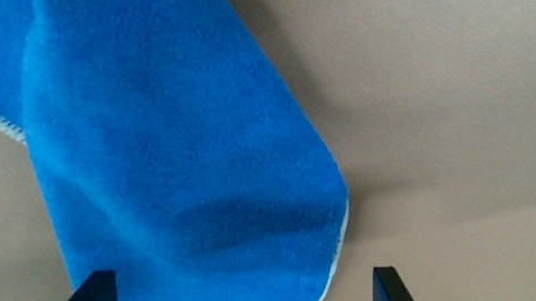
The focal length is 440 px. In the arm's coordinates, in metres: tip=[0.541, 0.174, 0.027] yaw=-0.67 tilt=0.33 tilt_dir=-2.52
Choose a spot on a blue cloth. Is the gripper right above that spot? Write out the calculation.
Blue cloth: at (76, 30)
Going straight down, the gripper lands at: (251, 251)
Offset right in the picture ≈ -0.054 m
Offset up in the picture ≈ 0.090 m
Picture right, in the arm's axes = (cos(yaw), sin(yaw)) = (cos(-0.67), sin(-0.67)) = (0.784, -0.621)
Picture up, in the arm's axes = (-sin(yaw), cos(yaw)) = (0.621, 0.784)
Move = offset right · picture right + offset up · picture up = -0.054 · (0.784, -0.621) + 0.090 · (0.621, 0.784) = (0.014, 0.104) m
New position = tip + move = (0.541, 0.174) + (0.014, 0.104) = (0.555, 0.278) m
Length of the move = √(0.014² + 0.104²) = 0.105 m
Lined up (within 0.02 m)? 0.105 ≥ 0.02, so no
